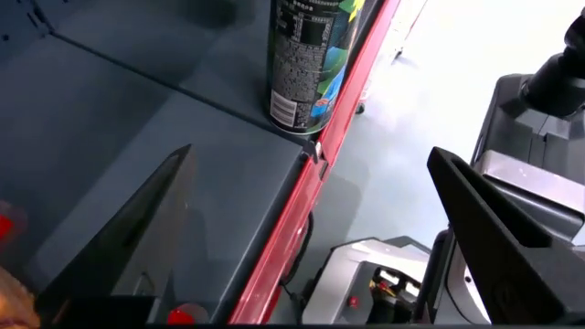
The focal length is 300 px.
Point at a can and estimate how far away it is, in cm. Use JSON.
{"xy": [313, 24], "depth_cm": 18.9}
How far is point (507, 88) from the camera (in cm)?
54.0
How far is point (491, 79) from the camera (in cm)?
171.6
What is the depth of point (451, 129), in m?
1.549
